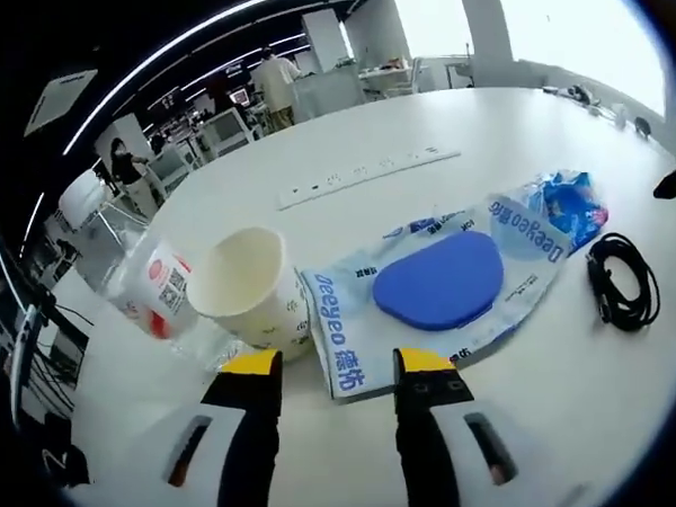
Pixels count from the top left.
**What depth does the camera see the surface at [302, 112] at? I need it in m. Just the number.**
1.281

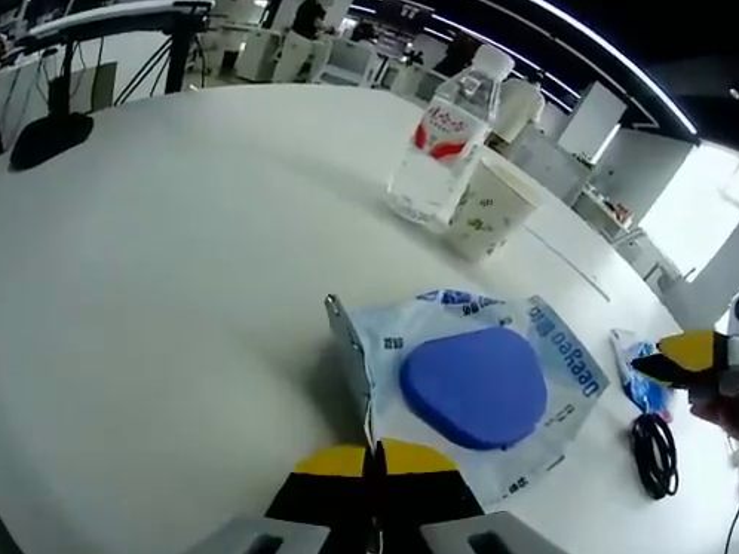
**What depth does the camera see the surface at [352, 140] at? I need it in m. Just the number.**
0.402

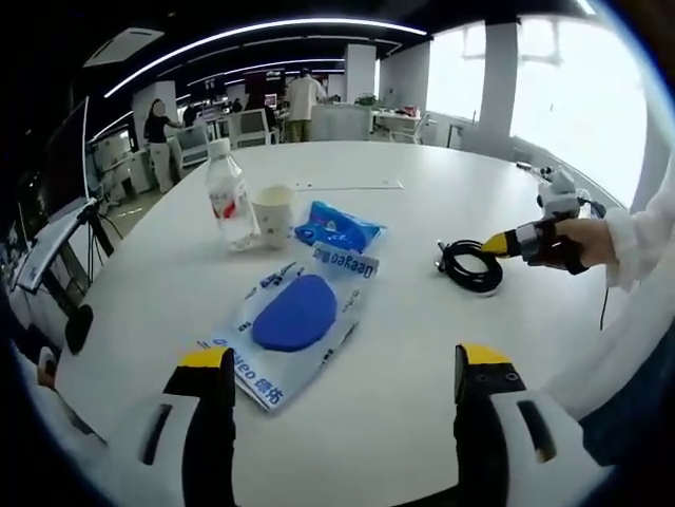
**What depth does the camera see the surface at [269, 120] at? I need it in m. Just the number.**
2.328

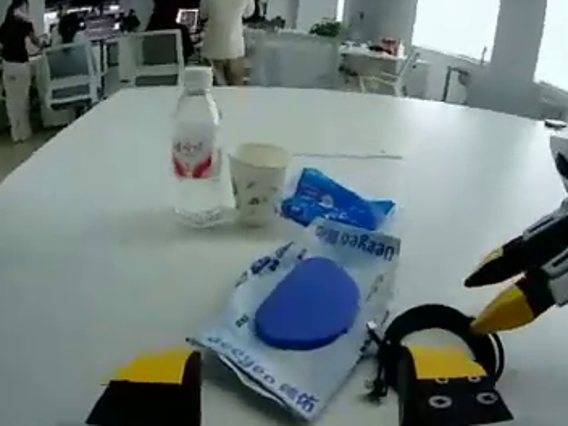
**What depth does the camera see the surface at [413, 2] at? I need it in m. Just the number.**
3.796

